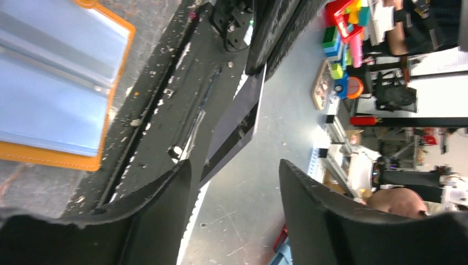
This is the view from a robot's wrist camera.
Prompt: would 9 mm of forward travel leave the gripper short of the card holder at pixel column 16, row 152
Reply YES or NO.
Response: YES

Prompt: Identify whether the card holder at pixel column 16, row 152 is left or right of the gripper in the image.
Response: left

